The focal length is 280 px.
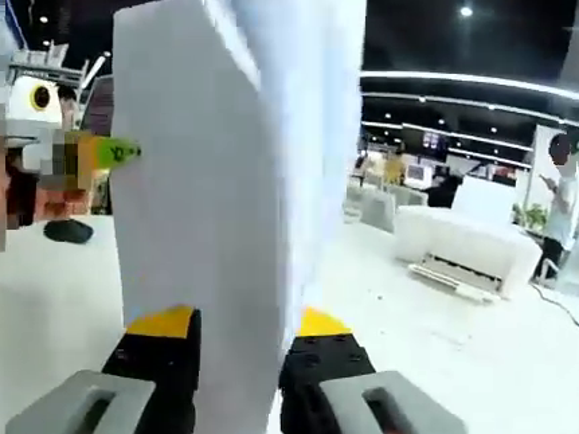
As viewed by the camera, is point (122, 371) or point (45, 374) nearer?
point (122, 371)

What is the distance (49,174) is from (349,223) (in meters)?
1.04

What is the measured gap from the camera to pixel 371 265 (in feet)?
2.20

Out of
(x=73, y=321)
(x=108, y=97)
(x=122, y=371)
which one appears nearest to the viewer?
(x=122, y=371)

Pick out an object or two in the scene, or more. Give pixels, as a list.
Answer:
- wide white table [492, 372]

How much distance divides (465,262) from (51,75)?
547.9 cm

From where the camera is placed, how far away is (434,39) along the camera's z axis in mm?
2709

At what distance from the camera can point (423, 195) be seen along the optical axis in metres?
2.09

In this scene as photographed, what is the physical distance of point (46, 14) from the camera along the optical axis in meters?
2.14

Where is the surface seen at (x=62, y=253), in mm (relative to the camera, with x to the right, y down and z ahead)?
(-358, 72, 346)

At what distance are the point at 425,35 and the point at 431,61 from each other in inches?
25.19

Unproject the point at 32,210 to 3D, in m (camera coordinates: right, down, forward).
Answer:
(-0.232, 0.002, 0.181)

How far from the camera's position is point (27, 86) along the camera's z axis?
0.494ft

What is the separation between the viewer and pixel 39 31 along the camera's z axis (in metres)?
2.55

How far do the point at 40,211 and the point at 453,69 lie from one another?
15.054 ft

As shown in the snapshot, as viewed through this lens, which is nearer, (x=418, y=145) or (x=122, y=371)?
(x=122, y=371)

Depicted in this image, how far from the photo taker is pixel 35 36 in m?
2.64

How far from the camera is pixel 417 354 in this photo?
329mm
